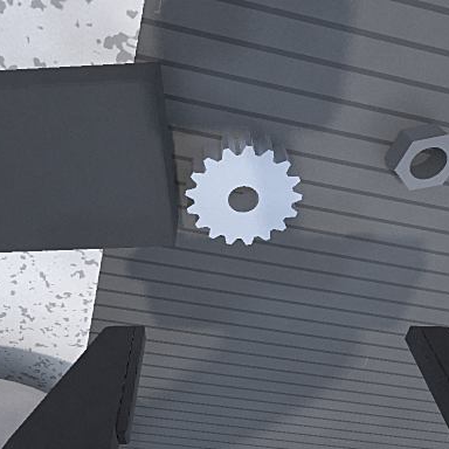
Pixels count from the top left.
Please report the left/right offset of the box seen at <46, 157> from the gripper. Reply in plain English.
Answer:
The lateral offset of the box from the gripper fingertips is 6.7 cm to the left.
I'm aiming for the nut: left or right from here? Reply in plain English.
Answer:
For alignment with the nut, the direction of travel is right.
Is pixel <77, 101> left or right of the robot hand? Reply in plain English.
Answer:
Pixel <77, 101> lies to the gripper's left.
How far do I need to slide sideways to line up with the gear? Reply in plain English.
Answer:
The left/right displacement of the gear relative to the tool tip is 0.7 cm to the left.
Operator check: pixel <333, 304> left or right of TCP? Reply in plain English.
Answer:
Relative to my fingers, pixel <333, 304> is on my right.
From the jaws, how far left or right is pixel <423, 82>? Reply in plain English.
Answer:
The TCP must translate sideways to align with pixel <423, 82>, by 5.3 cm to the right.
